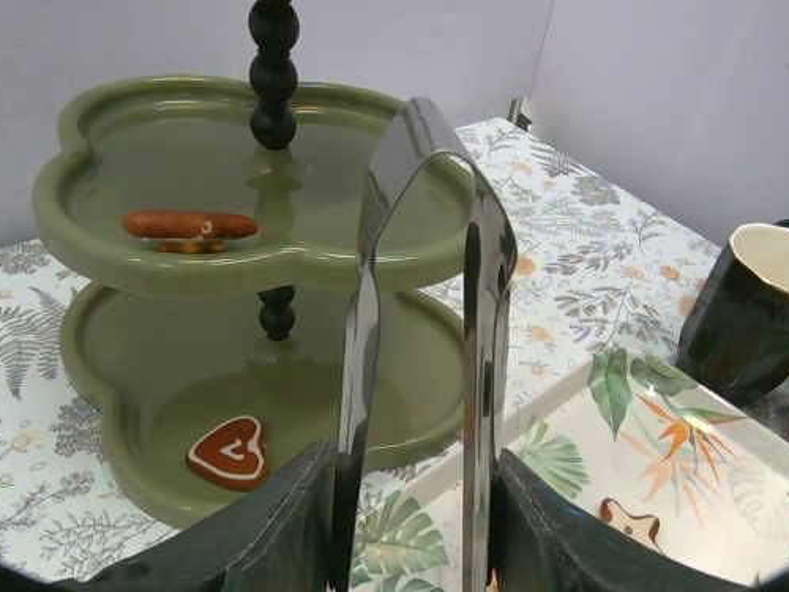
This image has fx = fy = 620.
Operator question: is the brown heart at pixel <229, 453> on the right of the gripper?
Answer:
no
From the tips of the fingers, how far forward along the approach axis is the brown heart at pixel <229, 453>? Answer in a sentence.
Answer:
Ignoring sideways offset, the brown heart at pixel <229, 453> is ahead of the fingertips along the tool axis by 113 millimetres.
